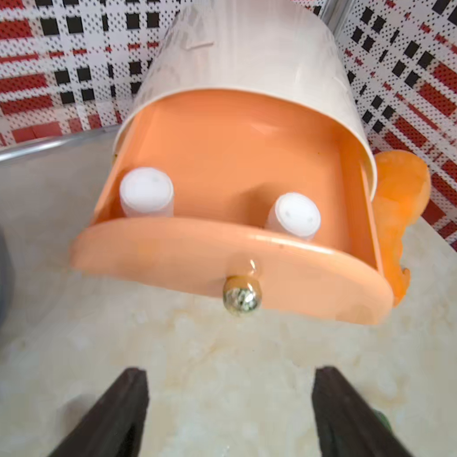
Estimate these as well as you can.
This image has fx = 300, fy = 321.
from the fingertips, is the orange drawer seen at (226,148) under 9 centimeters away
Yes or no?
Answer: no
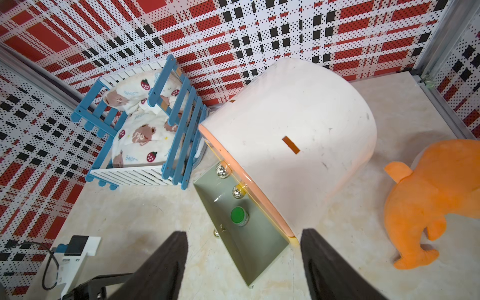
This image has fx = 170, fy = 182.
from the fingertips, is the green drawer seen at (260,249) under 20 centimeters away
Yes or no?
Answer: no
